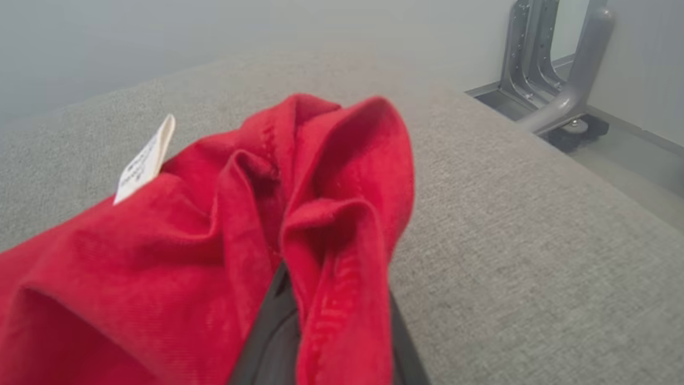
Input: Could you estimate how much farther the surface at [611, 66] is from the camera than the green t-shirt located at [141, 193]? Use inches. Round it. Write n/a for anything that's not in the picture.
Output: n/a
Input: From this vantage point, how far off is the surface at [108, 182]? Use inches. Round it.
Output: 9 inches
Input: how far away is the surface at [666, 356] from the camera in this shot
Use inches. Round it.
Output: 5 inches
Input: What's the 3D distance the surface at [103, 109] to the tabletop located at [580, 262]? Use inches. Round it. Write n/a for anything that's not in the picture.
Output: 13 inches
